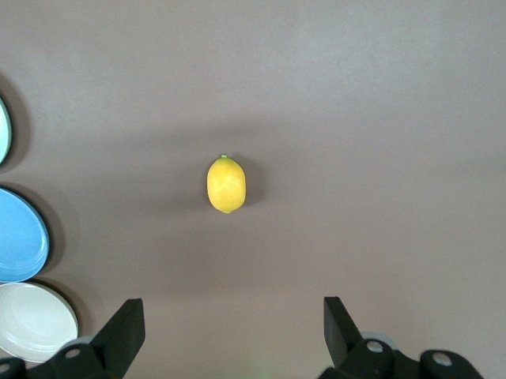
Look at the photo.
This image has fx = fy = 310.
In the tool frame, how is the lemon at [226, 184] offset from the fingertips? left: 2.9 cm, up: 3.5 cm, forward: 30.1 cm
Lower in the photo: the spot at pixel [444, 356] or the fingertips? the spot at pixel [444, 356]
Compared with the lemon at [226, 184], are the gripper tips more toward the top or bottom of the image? bottom
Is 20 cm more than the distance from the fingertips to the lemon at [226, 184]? no
